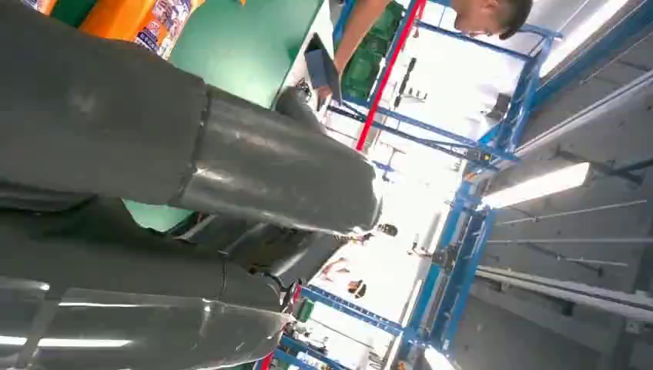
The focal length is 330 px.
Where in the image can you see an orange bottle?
[131, 19]

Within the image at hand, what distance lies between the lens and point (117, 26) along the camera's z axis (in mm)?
318
